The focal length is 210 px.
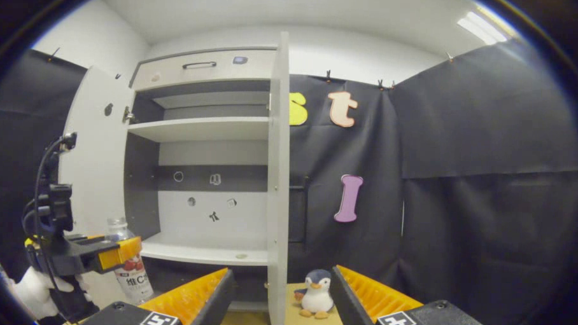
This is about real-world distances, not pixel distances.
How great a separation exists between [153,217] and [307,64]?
1.370m

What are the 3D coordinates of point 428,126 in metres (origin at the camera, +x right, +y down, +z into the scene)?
(0.789, -0.262, 0.945)

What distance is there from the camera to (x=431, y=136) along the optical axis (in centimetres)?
93.0

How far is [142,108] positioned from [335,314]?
1241 millimetres

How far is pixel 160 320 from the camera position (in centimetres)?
4.9

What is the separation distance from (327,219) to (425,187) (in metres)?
0.611

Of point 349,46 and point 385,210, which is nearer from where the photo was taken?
point 385,210

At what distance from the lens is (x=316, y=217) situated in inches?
41.42

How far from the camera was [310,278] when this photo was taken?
2.199 feet

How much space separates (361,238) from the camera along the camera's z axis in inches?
41.52

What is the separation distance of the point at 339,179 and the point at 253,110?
2.012 feet

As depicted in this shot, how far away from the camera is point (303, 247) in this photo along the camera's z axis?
3.341 feet

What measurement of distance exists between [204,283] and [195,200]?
719 mm

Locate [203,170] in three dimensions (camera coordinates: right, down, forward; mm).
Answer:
(-341, 30, 764)

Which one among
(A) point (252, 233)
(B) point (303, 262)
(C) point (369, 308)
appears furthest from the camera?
(B) point (303, 262)

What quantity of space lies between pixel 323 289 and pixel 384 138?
100.3cm

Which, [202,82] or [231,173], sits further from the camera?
[231,173]

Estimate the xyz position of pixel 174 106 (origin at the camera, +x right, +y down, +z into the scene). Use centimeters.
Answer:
(-48.5, -29.4, 75.2)

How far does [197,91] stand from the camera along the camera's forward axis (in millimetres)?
632

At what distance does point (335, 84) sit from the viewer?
122.6cm

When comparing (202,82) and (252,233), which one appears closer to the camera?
(202,82)

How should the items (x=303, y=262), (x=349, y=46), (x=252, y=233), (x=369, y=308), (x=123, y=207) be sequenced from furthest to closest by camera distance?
1. (x=349, y=46)
2. (x=303, y=262)
3. (x=252, y=233)
4. (x=123, y=207)
5. (x=369, y=308)

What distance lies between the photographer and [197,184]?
29.72 inches
